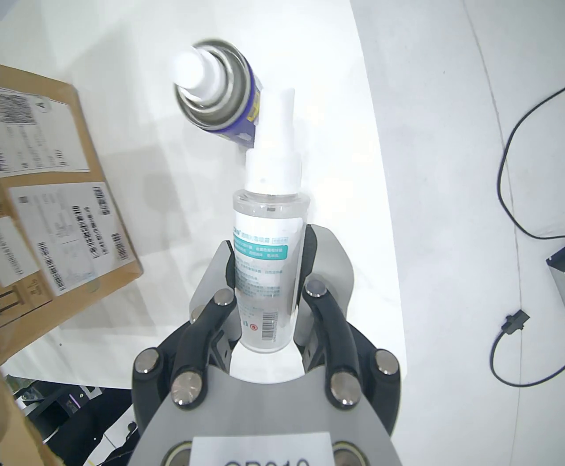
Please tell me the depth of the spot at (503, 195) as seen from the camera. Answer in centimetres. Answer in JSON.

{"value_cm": 58.5}

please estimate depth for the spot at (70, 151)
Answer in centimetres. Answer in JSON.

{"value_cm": 21.2}

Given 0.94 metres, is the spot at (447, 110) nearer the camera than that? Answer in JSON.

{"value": true}

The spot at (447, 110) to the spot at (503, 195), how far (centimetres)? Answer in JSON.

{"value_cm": 30.3}

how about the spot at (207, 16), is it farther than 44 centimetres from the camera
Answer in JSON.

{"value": false}

